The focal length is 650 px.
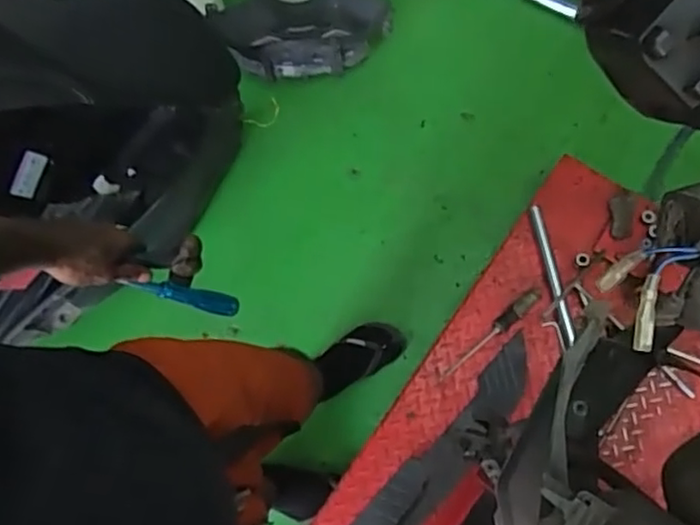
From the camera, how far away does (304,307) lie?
4.843 feet

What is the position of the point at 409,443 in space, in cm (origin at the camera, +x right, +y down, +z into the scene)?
(11.2, 33.3, 119.7)

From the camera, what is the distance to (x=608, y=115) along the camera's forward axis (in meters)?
1.482

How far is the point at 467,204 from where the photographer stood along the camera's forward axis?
1443mm

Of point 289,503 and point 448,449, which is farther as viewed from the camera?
point 289,503

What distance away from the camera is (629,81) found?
0.694ft

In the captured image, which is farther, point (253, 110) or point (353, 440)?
point (253, 110)

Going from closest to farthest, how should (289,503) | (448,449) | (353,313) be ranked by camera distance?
(448,449) → (289,503) → (353,313)

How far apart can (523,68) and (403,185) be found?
0.419 m

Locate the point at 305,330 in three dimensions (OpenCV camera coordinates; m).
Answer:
(-0.095, 0.151, 1.457)

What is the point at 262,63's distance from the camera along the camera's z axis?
151.6 centimetres

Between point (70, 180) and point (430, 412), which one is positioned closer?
point (430, 412)

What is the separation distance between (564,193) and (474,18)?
56.5 centimetres

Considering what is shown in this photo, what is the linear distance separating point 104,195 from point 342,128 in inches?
21.68

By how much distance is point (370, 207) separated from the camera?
149.1 centimetres

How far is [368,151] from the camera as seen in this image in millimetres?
1504

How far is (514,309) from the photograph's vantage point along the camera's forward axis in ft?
3.960

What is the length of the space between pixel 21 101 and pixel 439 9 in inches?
41.50

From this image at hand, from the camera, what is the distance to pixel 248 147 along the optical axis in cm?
156.3

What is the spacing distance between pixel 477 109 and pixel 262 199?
1.817ft

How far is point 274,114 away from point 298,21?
8.70 inches

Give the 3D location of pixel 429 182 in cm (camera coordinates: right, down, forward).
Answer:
(18.3, -18.4, 147.3)

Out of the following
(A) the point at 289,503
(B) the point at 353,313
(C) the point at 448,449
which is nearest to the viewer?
(C) the point at 448,449
